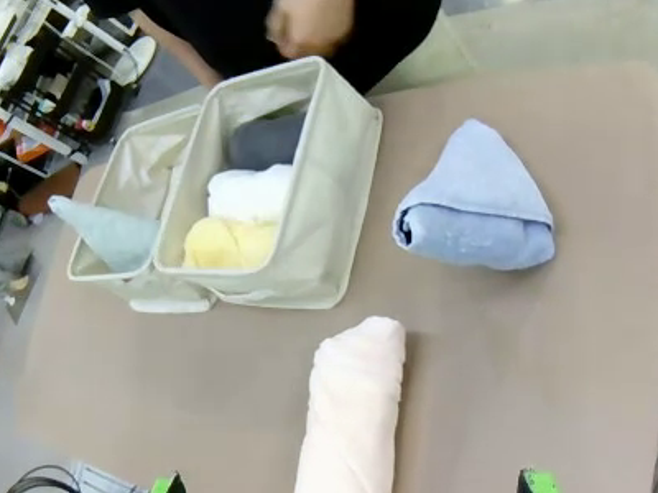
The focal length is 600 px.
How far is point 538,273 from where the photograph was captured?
0.584 meters

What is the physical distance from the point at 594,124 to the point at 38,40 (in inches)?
140.51

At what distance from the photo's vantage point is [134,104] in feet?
10.644

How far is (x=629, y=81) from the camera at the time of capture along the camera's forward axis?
1.979 ft

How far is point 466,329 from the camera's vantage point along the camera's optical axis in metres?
0.608

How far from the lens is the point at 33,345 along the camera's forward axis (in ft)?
3.801

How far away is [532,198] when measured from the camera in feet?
1.845

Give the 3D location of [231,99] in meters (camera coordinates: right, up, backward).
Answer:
(-0.138, 0.209, -0.825)

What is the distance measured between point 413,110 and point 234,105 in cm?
25.3

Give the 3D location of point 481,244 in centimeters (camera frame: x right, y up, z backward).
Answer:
(13.2, 0.3, -50.9)

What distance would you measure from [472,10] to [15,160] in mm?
2848

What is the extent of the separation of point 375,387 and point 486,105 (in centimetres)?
36.6

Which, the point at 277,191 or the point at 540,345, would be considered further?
the point at 277,191

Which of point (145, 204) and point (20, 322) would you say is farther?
point (20, 322)

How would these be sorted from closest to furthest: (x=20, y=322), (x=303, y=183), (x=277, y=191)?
(x=303, y=183)
(x=277, y=191)
(x=20, y=322)

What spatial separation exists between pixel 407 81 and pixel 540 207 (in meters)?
0.440

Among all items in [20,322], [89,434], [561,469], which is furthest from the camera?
[20,322]

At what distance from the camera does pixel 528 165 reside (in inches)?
25.15

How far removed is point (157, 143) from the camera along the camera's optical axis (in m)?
0.995

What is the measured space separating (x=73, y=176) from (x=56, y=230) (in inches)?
13.41

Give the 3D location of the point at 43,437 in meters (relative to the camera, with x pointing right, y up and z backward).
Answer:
(-0.553, -0.353, -1.018)

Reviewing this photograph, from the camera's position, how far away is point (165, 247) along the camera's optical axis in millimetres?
763

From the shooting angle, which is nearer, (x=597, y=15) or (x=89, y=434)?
(x=89, y=434)
